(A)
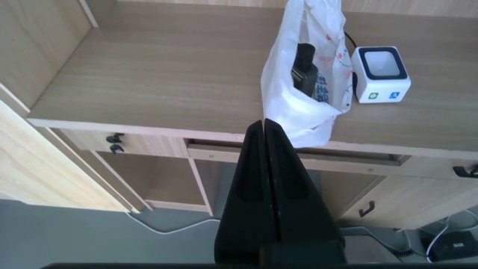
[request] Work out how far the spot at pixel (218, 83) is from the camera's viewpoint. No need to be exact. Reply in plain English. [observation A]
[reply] Close to 56 cm.
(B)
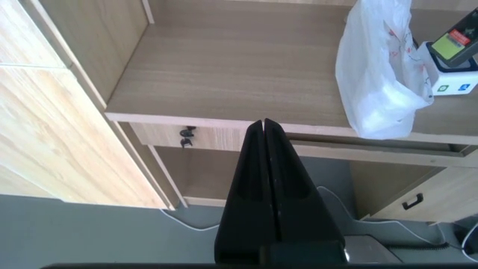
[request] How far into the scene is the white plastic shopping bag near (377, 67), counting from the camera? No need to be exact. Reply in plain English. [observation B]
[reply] It's about 41 cm away.
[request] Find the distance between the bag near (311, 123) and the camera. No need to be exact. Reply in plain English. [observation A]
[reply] That's 43 cm.
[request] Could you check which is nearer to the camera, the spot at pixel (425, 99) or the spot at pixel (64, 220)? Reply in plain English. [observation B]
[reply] The spot at pixel (425, 99) sits closer.
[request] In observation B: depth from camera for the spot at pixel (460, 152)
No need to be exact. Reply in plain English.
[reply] Estimated at 59 cm.
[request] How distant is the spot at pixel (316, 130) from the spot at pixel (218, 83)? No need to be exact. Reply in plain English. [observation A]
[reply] Looks like 25 cm.
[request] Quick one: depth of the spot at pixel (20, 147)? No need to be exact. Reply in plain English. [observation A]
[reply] Roughly 62 cm from the viewpoint.
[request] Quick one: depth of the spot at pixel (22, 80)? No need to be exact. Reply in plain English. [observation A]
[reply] It's about 50 cm away.
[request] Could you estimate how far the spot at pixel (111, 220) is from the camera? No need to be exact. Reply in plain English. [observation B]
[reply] I'd estimate 112 cm.
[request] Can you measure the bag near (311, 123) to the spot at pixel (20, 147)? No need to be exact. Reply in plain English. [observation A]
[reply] It's about 72 cm.
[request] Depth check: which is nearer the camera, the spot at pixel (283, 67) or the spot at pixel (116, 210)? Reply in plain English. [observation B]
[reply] The spot at pixel (283, 67) is closer.
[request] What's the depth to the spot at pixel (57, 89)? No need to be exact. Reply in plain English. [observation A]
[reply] Estimated at 55 cm.
